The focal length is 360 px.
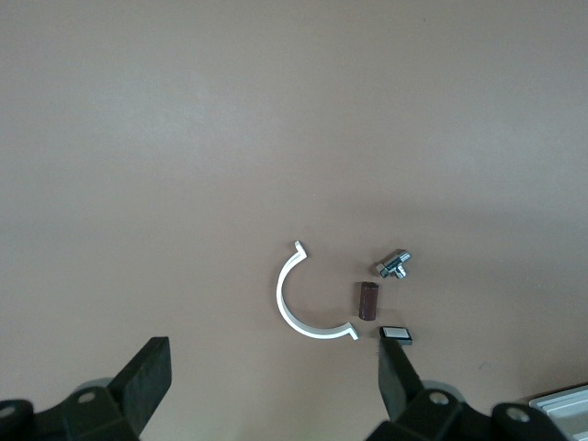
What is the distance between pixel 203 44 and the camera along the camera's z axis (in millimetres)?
561

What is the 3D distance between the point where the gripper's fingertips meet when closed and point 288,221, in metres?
0.450

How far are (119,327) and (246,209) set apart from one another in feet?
1.057

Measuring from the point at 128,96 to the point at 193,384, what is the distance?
52.4cm

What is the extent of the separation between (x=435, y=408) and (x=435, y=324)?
59.2 cm

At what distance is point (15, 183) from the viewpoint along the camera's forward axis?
60.2 cm

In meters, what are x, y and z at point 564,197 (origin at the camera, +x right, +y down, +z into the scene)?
(0.453, -0.046, 0.597)

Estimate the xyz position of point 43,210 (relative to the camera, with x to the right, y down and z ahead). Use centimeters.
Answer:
(-43.8, -2.4, 61.0)

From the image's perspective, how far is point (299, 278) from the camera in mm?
627

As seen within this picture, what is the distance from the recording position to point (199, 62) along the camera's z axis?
56.6cm

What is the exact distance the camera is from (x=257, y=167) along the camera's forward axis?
0.594 meters

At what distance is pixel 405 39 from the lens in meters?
0.557

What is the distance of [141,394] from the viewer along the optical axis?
125mm

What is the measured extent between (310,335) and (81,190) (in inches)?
18.43

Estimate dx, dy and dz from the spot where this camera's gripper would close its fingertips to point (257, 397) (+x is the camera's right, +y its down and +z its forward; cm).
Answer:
(-6.4, 26.4, 50.4)

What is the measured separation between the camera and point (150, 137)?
587mm

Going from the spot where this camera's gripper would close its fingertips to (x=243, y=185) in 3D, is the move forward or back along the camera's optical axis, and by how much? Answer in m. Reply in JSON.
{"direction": "forward", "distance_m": 0.435}

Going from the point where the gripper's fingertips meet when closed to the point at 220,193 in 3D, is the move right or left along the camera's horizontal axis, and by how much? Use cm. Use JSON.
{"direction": "left", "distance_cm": 11.8}

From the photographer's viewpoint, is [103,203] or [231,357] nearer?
[103,203]

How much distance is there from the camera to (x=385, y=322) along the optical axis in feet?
2.096

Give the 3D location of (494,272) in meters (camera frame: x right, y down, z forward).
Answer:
(0.347, 0.084, 0.622)

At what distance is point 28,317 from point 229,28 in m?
0.620

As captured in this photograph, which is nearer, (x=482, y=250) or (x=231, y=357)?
(x=482, y=250)

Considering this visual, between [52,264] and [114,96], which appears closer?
[114,96]

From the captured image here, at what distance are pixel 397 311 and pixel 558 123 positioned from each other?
41.0cm
